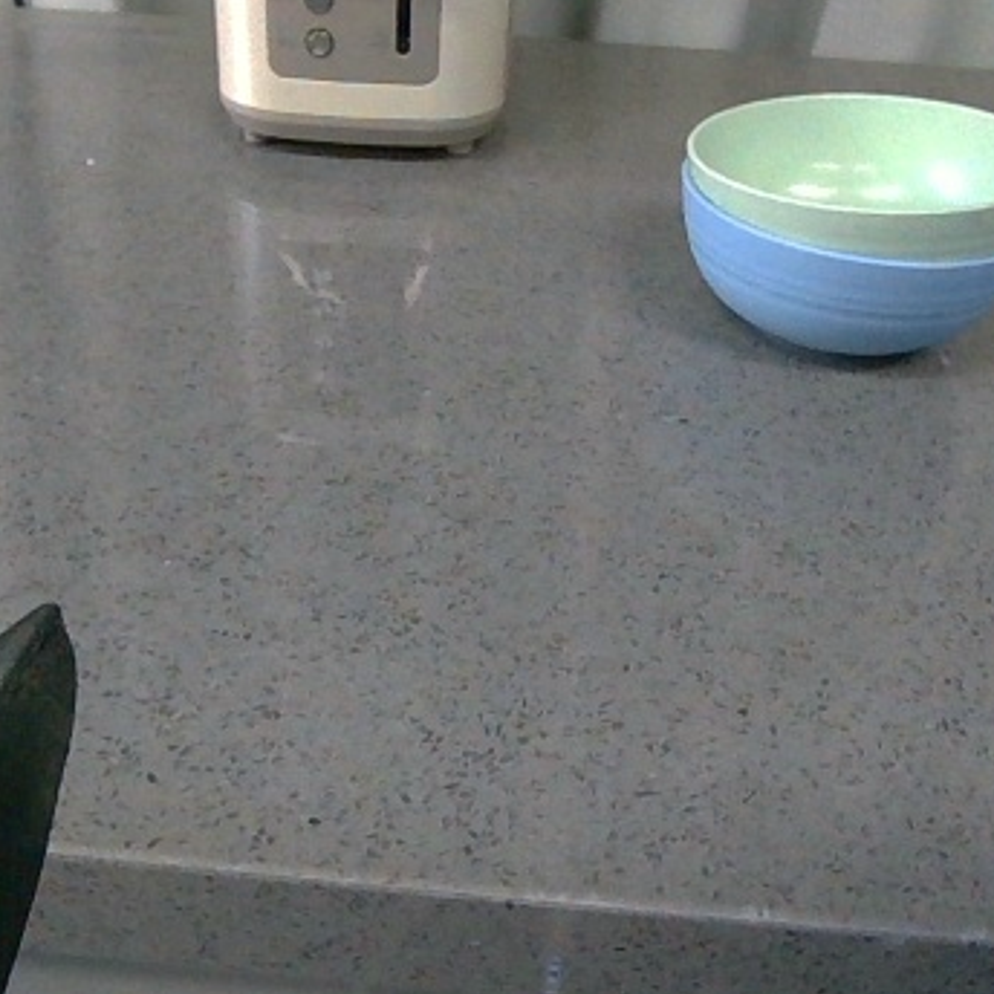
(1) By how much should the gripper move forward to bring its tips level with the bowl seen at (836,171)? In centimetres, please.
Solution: 38.3cm.
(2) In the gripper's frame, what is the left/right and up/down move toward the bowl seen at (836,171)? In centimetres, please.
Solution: Right: 15.7cm and down: 8.4cm.
